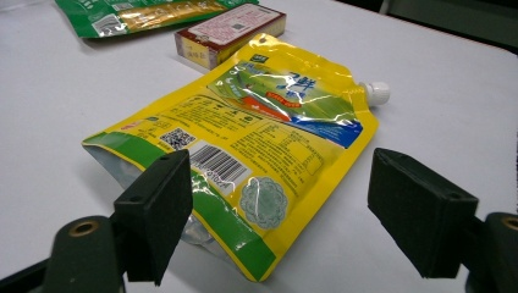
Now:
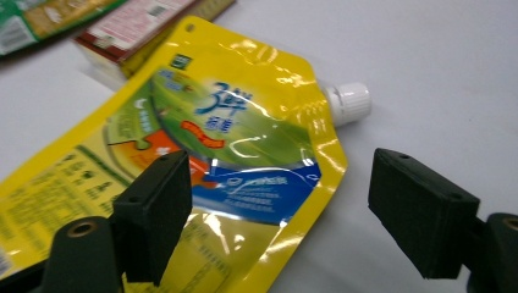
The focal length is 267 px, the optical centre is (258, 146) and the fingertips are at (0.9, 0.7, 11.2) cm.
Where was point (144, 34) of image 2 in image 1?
[233, 38]
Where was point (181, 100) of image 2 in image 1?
[264, 80]
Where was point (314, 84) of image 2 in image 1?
[353, 82]
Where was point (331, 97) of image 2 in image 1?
[367, 87]
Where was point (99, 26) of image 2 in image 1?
[195, 28]
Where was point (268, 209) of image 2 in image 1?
[336, 138]
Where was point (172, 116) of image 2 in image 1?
[258, 89]
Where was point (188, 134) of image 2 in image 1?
[272, 99]
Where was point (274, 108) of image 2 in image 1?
[331, 89]
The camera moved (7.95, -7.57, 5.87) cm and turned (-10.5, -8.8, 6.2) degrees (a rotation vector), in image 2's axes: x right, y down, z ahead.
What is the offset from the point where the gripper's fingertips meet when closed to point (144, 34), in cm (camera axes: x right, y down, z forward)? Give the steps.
In image 1: (233, 38)
Lens distortion: small
Without the rotation = (233, 38) rotated by (10.5, 8.8, -6.2) degrees = (258, -22)
Parallax in x = 258 - 144 = 114 px
Pixels from centre = 258 - 258 = 0 px
Depth = (focal length * move right - pixels from centre * move ahead) / parallax = (267 * 7.95 - 0 * 5.87) / 114 = (2122.65 - 0) / 114 = 2122.65 / 114 = 18.6 cm
Right of the camera = (x - centre x) * depth / focal length = (144 - 258) * 18.6 / 267 = -7.9 cm
Down from the camera = (y - centre y) * depth / focal length = (34 - 146) * 18.6 / 267 = -7.8 cm
Offset = (right, down, depth) - fingertips = (-7.9, -7.8, 18.6) - (0.9, 0.7, 11.2) = (-8.8, -8.5, 7.4) cm
Would the fingertips close on that exact spot? no
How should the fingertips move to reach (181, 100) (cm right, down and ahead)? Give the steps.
In image 1: (264, 80)
Lens distortion: small
Without the rotation = (264, 80) rotated by (10.5, 8.8, -6.2) degrees = (297, 21)
Parallax in x = 297 - 181 = 116 px
Pixels from centre = 297 - 258 = 39 px
Depth = (focal length * move right - pixels from centre * move ahead) / parallax = (267 * 7.95 - 39 * 5.87) / 116 = (2122.65 - 228.93) / 116 = 1893.72 / 116 = 16.3 cm
Right of the camera = (x - centre x) * depth / focal length = (181 - 258) * 16.3 / 267 = -4.7 cm
Down from the camera = (y - centre y) * depth / focal length = (100 - 146) * 16.3 / 267 = -2.8 cm
Offset = (right, down, depth) - fingertips = (-4.7, -2.8, 16.3) - (0.9, 0.7, 11.2) = (-5.6, -3.5, 5.1) cm
Would the fingertips close on that exact spot? no
